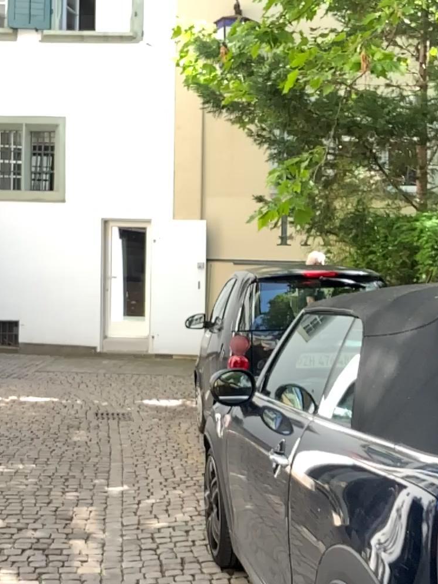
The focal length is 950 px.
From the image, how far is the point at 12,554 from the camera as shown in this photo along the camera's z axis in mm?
4853

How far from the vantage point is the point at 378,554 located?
2.17 meters

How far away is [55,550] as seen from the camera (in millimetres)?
4958

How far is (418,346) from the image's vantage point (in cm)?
256

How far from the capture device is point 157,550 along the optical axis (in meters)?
5.00

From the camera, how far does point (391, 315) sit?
2.70 metres

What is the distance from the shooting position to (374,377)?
262 centimetres
